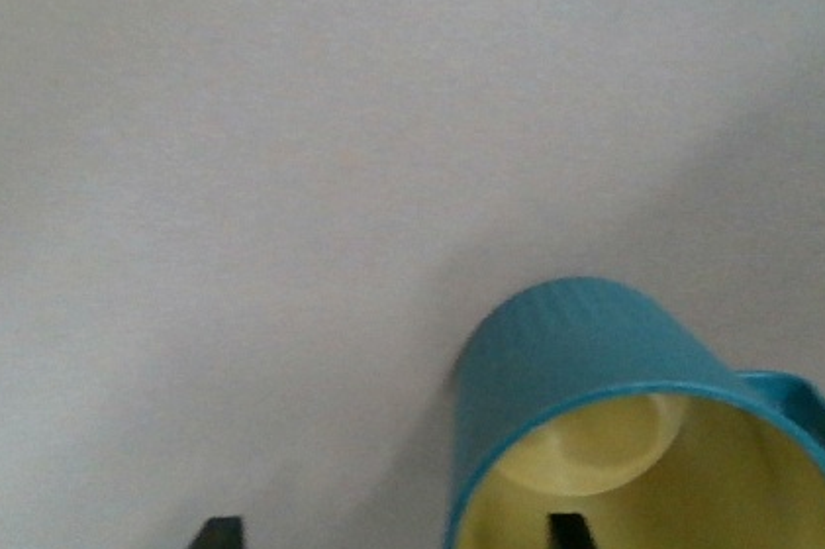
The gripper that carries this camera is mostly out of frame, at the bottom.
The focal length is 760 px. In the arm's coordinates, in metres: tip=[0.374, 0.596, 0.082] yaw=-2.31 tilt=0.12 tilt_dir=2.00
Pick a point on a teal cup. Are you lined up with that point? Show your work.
Teal cup: at (588, 351)
Going straight down, the gripper lands at: (421, 402)
Error right in the picture ≈ 0.041 m
Error up in the picture ≈ 0.040 m
Picture right, in the arm's axes = (cos(yaw), sin(yaw)) = (cos(-2.31), sin(-2.31)) = (-0.674, -0.739)
Picture up, in the arm's axes = (-sin(yaw), cos(yaw)) = (0.739, -0.674)
Move = error right · picture right + error up · picture up = 0.041 · (-0.674, -0.739) + 0.040 · (0.739, -0.674) = (0.002, -0.057) m
Target = tip + move = (0.374, 0.596) + (0.002, -0.057) = (0.376, 0.539) m
Distance to move = √(0.002² + (-0.057)²) = 0.057 m
Lined up (within 0.02 m)? 0.057 ≥ 0.02, so no
